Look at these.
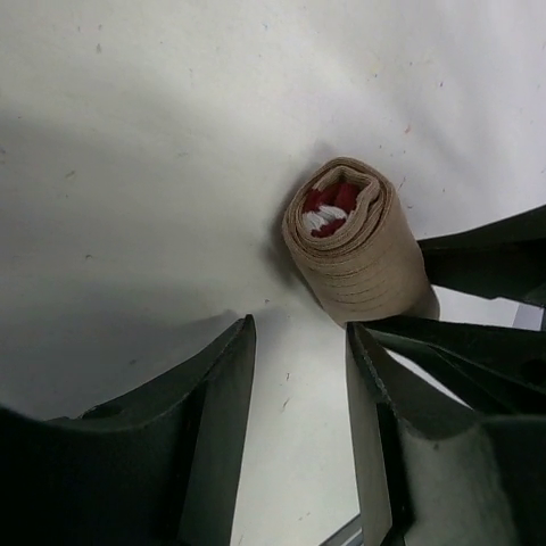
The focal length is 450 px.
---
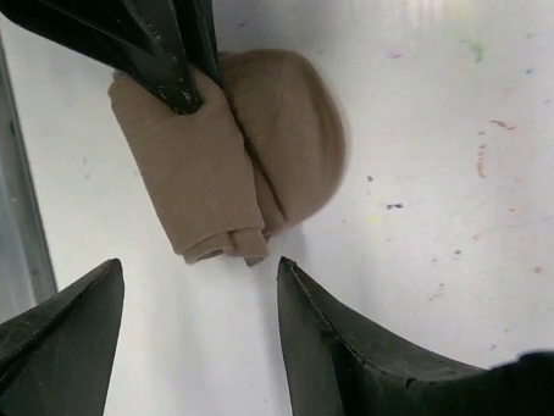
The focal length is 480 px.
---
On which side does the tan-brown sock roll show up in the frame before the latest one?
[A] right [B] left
A

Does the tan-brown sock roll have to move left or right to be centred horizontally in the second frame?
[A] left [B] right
B

